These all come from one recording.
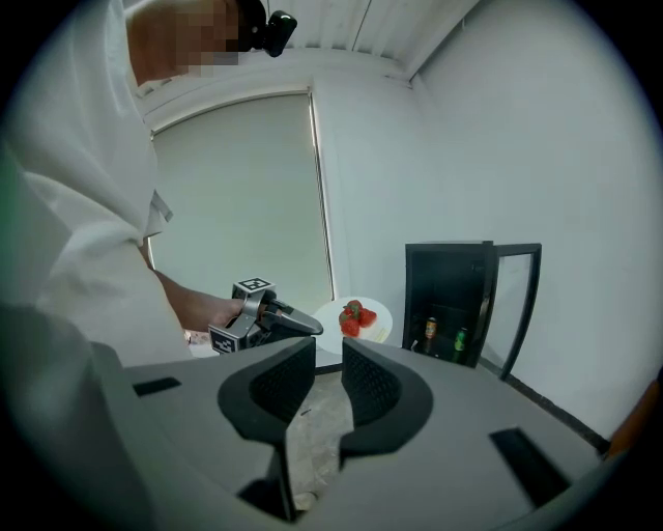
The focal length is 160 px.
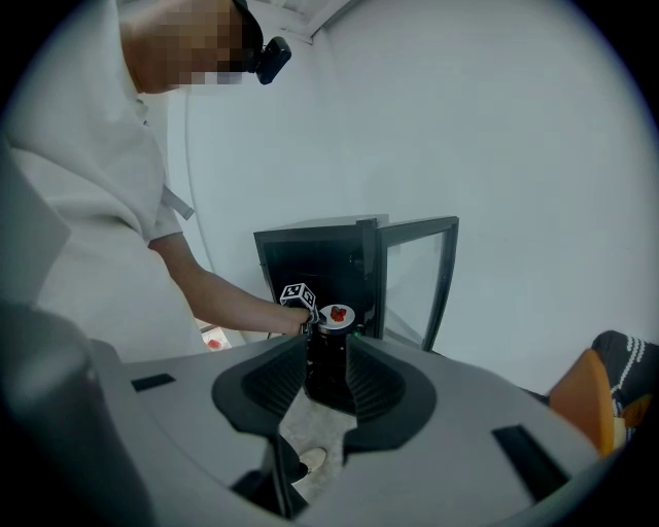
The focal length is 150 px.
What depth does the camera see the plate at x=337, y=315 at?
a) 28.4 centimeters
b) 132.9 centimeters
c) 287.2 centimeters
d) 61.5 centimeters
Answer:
d
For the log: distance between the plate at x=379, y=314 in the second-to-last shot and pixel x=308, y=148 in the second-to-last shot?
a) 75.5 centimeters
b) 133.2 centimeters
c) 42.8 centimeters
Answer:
b
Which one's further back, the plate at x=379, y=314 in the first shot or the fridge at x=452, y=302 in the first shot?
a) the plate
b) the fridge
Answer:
b
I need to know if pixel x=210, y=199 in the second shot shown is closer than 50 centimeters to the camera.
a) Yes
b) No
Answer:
b
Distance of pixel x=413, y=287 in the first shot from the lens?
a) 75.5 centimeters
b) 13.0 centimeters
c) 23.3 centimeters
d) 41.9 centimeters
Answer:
a
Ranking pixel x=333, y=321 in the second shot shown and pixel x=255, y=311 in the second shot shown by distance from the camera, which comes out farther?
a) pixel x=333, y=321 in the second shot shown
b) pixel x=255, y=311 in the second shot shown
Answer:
a
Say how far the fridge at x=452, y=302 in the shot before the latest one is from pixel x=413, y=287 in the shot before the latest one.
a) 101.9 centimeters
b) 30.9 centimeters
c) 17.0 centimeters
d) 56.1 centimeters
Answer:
b
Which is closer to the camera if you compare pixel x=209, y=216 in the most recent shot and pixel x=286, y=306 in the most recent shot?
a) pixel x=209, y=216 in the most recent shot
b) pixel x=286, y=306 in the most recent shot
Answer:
b
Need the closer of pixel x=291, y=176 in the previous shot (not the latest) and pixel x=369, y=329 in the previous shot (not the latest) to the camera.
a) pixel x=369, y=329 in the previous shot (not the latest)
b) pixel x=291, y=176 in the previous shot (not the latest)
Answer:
a
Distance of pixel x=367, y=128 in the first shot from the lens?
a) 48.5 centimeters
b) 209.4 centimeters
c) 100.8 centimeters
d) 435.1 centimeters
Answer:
c
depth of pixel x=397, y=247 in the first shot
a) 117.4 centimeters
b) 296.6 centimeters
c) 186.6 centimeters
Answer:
a
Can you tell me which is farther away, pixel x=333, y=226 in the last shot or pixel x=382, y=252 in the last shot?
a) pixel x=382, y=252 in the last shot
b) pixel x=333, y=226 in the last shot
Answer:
b
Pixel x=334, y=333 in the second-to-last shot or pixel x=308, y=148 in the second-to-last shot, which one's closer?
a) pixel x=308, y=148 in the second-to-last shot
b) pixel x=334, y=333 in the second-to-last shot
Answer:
b
